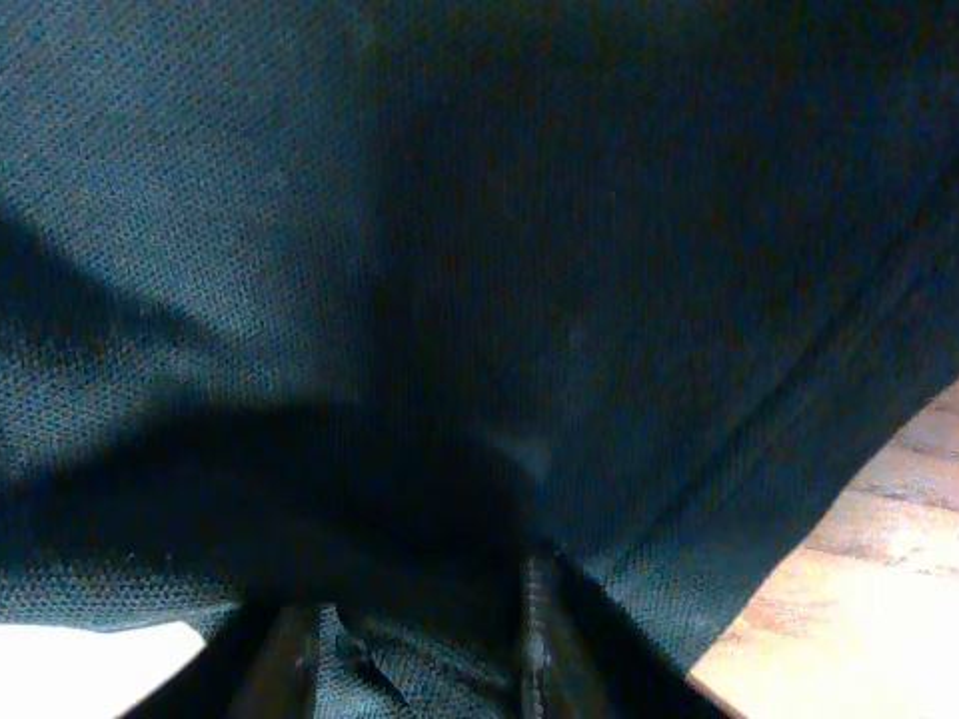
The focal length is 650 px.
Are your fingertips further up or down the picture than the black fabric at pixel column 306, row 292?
Down

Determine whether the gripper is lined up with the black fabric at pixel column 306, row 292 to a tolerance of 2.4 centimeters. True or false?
False

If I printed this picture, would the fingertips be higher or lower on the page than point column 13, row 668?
Higher

